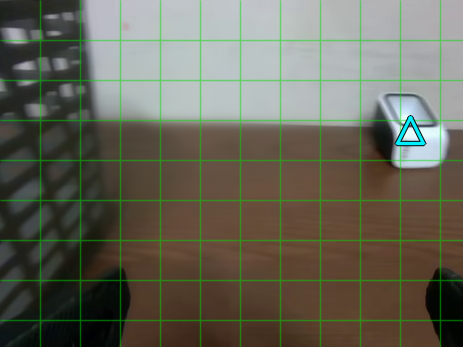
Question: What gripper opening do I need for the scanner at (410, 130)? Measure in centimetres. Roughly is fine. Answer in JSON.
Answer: {"value_cm": 12}

